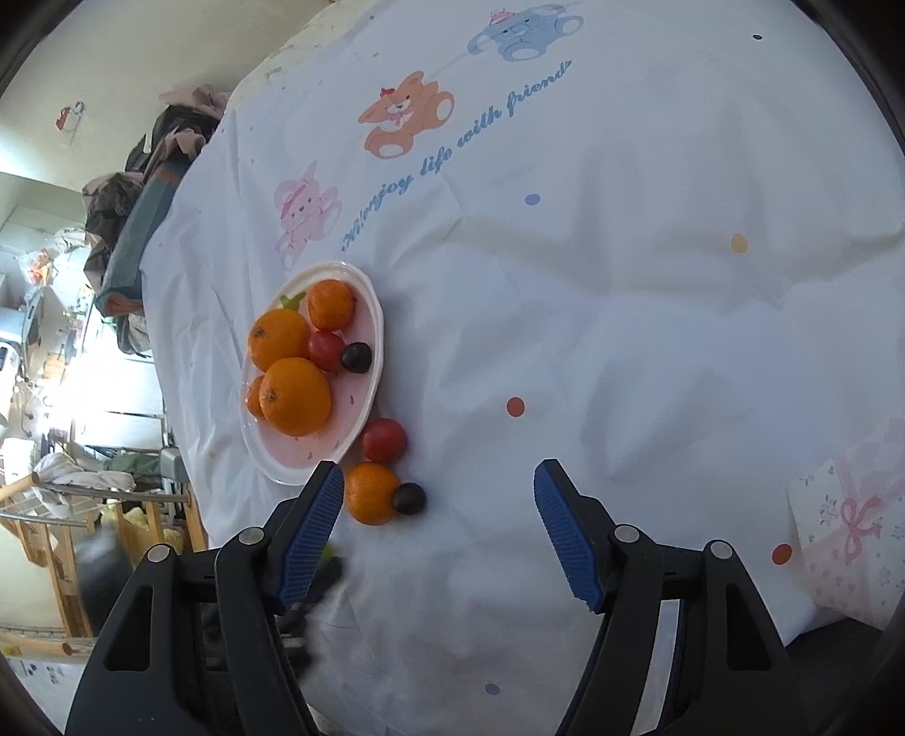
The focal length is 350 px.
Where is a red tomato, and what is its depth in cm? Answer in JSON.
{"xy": [384, 440], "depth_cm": 22.5}
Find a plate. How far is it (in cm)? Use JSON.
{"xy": [284, 458], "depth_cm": 28.5}
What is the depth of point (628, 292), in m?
0.16
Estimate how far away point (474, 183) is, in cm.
22.7
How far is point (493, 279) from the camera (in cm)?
21.0
